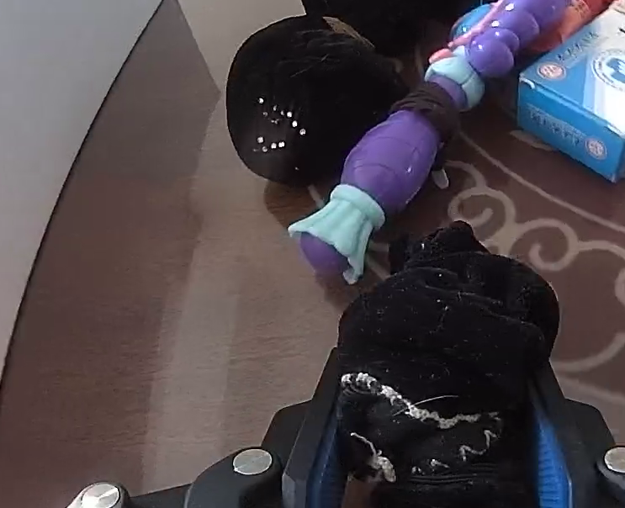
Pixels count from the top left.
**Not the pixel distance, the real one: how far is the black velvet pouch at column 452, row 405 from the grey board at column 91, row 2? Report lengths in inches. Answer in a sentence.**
I get 10.0 in.

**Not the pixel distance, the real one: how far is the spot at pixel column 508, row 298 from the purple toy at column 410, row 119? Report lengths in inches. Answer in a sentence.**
I get 2.6 in.

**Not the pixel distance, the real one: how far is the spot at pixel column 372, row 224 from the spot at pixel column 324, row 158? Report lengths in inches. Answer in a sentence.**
I get 1.2 in.

